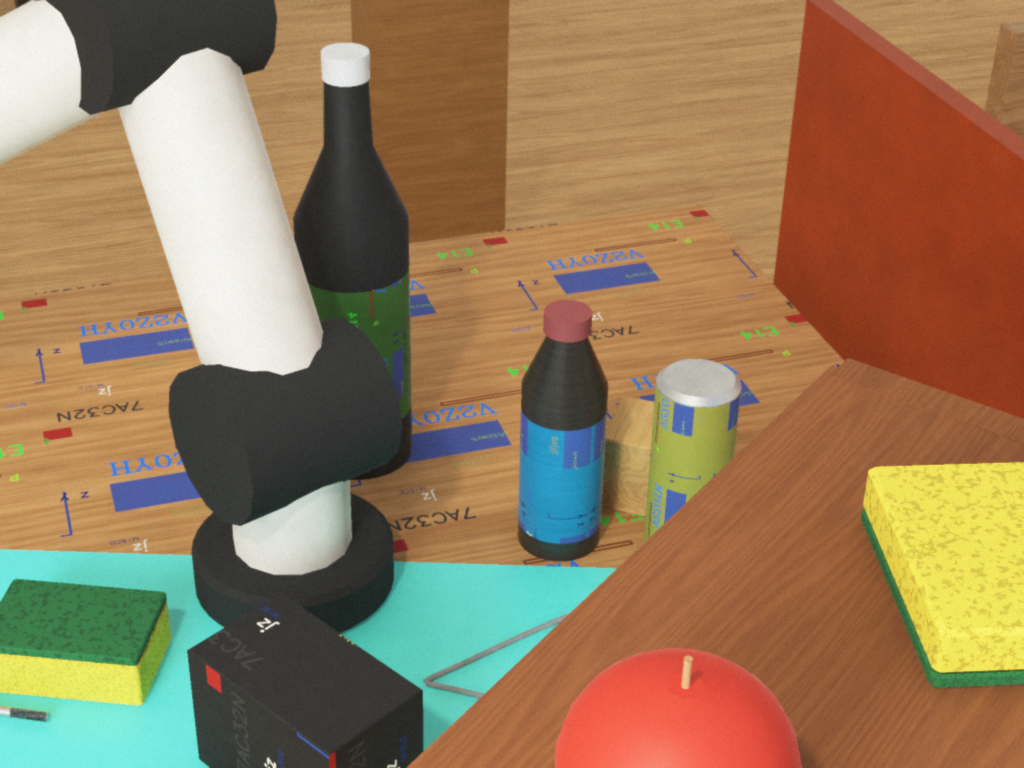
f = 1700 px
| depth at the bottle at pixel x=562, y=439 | 106.2 cm |
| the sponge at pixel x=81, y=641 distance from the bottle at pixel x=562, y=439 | 31.3 cm |
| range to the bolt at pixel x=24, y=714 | 97.4 cm |
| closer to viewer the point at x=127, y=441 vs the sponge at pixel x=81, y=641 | the sponge at pixel x=81, y=641 |
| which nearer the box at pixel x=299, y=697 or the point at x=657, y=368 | the box at pixel x=299, y=697 |
